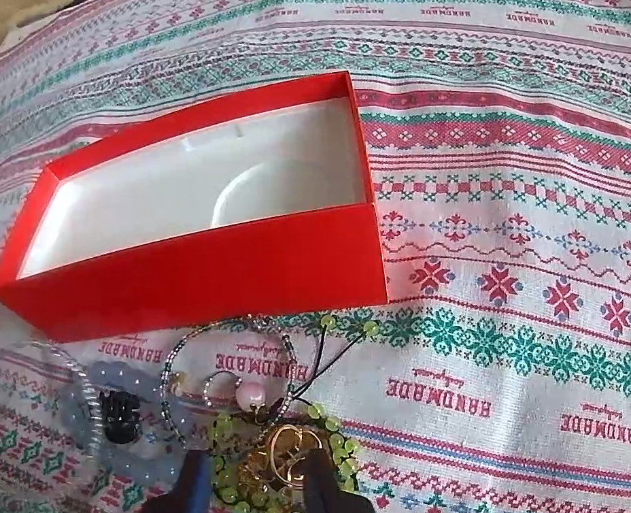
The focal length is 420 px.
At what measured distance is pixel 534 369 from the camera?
0.462 ft

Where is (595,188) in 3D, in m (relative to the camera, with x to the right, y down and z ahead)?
(0.142, -0.043, 0.179)

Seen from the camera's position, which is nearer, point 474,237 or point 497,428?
point 497,428

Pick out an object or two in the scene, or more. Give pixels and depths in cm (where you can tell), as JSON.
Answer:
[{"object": "black clip", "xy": [119, 414], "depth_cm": 16.3}, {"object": "pink bead ring", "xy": [248, 395]}]

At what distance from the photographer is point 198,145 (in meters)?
0.199

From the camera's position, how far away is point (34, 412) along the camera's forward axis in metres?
0.176

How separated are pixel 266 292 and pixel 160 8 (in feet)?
1.340

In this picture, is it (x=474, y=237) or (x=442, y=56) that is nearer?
(x=474, y=237)

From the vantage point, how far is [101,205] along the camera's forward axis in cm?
19.6

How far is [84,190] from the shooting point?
8.16 inches

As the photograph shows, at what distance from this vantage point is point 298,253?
5.61 inches

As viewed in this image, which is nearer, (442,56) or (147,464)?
(147,464)

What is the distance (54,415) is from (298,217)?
0.533 feet

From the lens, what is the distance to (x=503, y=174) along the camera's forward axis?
0.190 meters

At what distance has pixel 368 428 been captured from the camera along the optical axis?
0.140m

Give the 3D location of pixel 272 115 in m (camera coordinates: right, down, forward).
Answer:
(-0.019, -0.069, 0.194)

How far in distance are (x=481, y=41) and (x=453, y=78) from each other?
0.068 meters

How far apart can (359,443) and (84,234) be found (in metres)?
0.161
